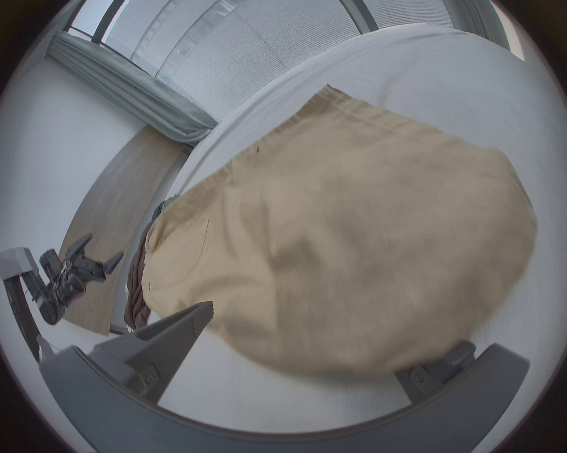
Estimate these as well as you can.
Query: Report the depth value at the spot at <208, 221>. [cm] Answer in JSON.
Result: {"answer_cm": 21.9}
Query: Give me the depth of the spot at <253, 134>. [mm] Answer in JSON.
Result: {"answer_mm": 296}
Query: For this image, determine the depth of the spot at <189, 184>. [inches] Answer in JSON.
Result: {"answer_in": 19.2}
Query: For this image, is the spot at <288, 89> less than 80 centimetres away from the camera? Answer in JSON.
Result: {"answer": true}
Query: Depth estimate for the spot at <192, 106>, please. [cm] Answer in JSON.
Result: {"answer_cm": 86.3}
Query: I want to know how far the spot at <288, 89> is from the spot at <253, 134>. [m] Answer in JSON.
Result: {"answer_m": 0.214}
